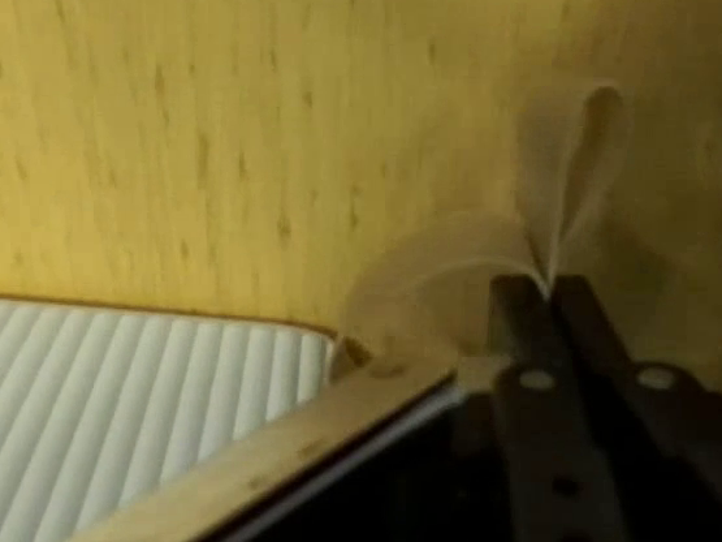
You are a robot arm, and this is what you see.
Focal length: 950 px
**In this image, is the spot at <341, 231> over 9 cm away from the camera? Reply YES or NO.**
YES.

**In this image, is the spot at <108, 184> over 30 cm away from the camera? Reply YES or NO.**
NO.

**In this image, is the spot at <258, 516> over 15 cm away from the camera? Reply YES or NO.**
NO.

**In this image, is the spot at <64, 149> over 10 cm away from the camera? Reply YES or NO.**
YES.

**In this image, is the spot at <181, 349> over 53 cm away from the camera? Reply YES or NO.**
NO.

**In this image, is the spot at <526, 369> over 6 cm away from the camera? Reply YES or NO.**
YES.

